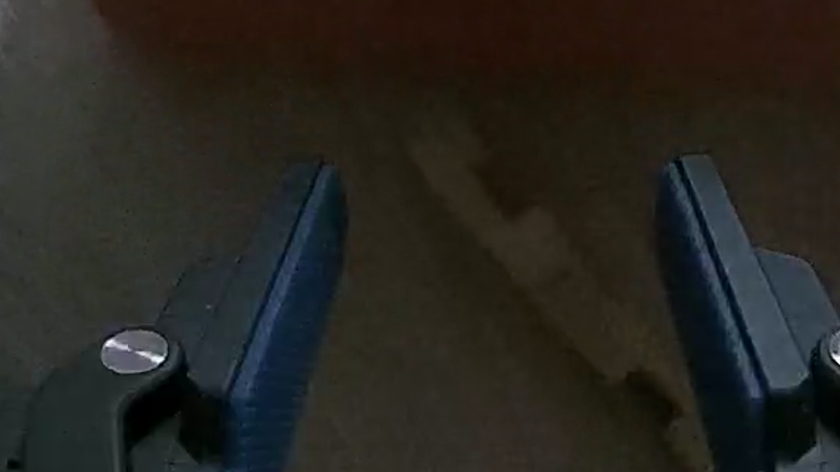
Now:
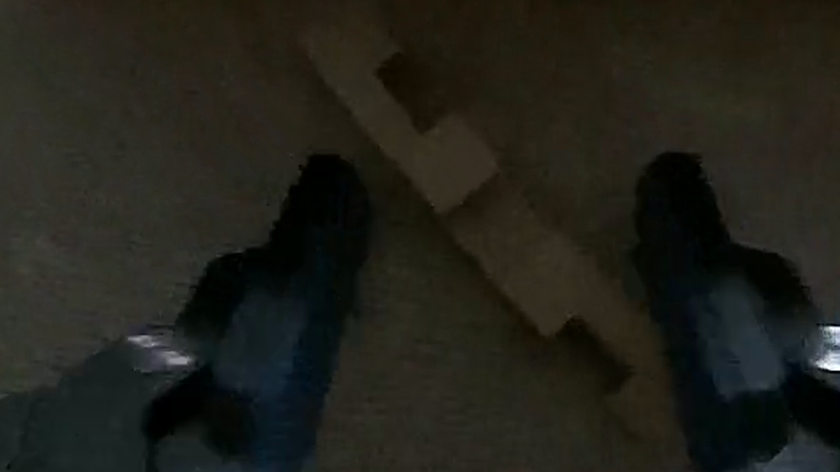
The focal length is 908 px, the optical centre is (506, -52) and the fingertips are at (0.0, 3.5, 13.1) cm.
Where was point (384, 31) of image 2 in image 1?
[478, 139]
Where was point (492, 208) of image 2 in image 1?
[568, 283]
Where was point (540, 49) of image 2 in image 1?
[596, 148]
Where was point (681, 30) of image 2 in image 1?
[712, 131]
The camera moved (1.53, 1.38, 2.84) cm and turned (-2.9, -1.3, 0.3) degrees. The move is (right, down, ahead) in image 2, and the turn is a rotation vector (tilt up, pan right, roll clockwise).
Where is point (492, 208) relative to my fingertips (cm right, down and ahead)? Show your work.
Match in image 1: (568, 283)
Lens distortion: large, but it mostly cancels out here
Corrected for the turn = (568, 283) rotated by (2.9, 1.3, -0.3) degrees = (589, 232)
Parallax in x = 589 - 492 = 97 px
Pixels from centre = 589 - 506 = 83 px
Depth = (focal length * move right - pixels from centre * move ahead) / parallax = (908 * 1.53 - 83 * 2.84) / 97 = (1389.24 - 235.72) / 97 = 1153.52 / 97 = 11.9 cm
Right of the camera = (x - centre x) * depth / focal length = (492 - 506) * 11.9 / 908 = -0.2 cm
Down from the camera = (y - centre y) * depth / focal length = (208 - (-52)) * 11.9 / 908 = 3.4 cm
Offset = (right, down, depth) - fingertips = (-0.2, 3.4, 11.9) - (0.0, 3.5, 13.1) = (-0.2, -0.1, -1.2) cm
Would the fingertips close on that exact spot? yes
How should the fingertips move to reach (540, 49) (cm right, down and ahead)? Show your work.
Match in image 1: (596, 148)
Lens distortion: small
Corrected for the turn = (596, 148) rotated by (2.9, 1.3, -0.3) degrees = (617, 100)
Parallax in x = 617 - 540 = 77 px
Pixels from centre = 617 - 506 = 111 px
Depth = (focal length * move right - pixels from centre * move ahead) / parallax = (908 * 1.53 - 111 * 2.84) / 77 = (1389.24 - 315.24) / 77 = 1074 / 77 = 13.9 cm
Right of the camera = (x - centre x) * depth / focal length = (540 - 506) * 13.9 / 908 = 0.5 cm
Down from the camera = (y - centre y) * depth / focal length = (49 - (-52)) * 13.9 / 908 = 1.5 cm
Offset = (right, down, depth) - fingertips = (0.5, 1.5, 13.9) - (0.0, 3.5, 13.1) = (0.5, -2.0, 0.8) cm
Would the fingertips close on that exact spot? maybe
